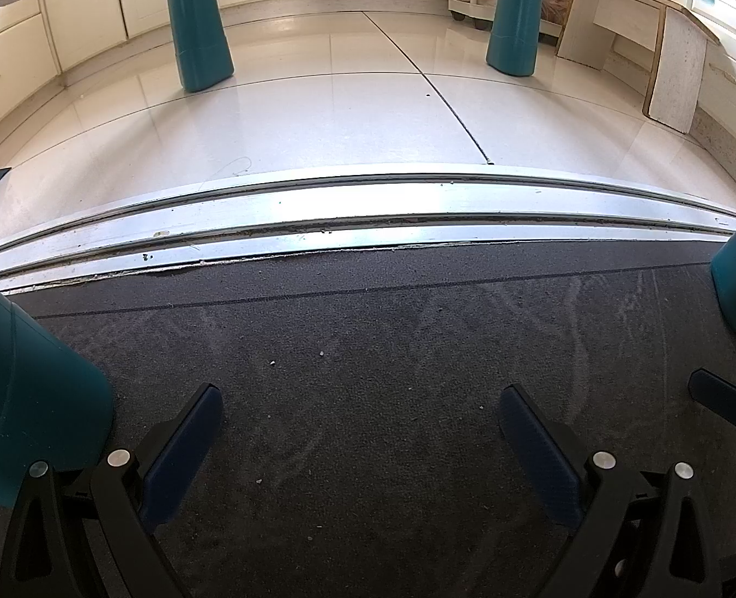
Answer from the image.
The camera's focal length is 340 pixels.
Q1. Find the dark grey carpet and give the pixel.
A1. [361, 375]

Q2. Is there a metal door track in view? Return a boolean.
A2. true

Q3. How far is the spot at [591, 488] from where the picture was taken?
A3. Around 0.054 meters.

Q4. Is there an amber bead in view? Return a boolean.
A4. false

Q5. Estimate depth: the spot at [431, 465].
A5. Close to 0.098 meters.

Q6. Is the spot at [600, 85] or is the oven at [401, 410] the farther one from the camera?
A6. This photo doesn't show any oven.

